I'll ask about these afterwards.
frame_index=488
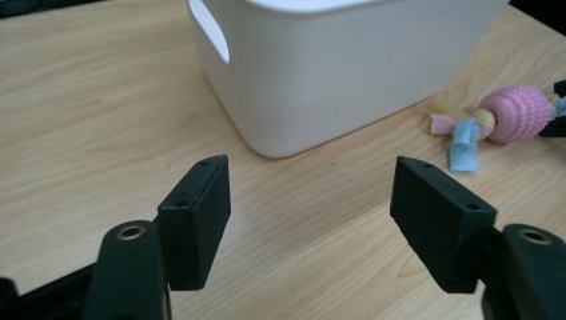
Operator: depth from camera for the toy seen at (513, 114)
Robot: 10 inches.
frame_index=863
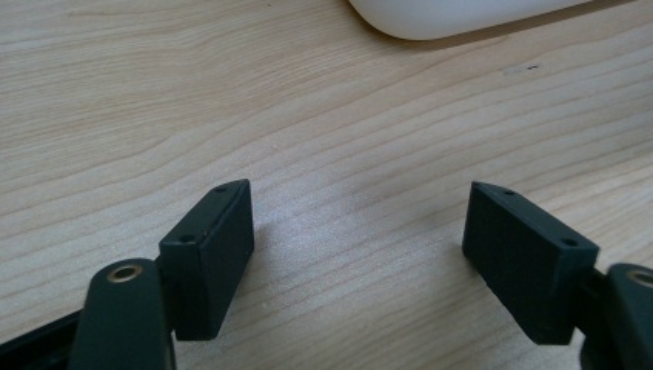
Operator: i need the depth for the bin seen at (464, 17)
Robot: 5 inches.
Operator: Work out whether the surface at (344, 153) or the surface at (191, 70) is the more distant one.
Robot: The surface at (191, 70).
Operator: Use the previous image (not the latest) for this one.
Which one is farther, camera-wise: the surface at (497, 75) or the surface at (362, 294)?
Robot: The surface at (497, 75).
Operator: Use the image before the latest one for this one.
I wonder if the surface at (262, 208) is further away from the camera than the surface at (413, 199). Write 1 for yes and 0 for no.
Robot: 1
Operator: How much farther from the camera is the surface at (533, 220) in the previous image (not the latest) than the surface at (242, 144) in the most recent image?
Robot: 5 inches.
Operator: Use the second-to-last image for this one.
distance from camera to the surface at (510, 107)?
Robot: 11 inches.
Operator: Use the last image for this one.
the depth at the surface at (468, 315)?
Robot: 4 inches.
